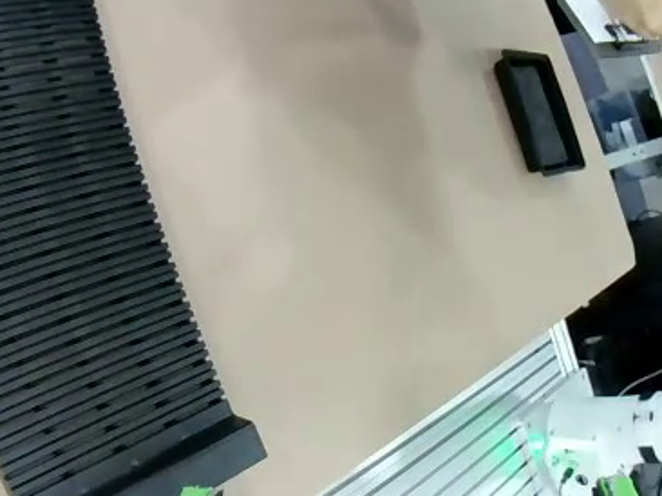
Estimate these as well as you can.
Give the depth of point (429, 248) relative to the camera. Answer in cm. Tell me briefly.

The estimated depth of point (429, 248) from the camera is 71.5 cm.

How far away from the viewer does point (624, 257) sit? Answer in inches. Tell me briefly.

From where the picture was taken, point (624, 257) is about 40.8 in away.

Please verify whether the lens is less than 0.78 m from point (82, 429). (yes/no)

yes

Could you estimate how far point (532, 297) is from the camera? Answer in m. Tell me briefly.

The estimated depth of point (532, 297) from the camera is 0.821 m.

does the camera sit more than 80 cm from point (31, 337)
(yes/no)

no

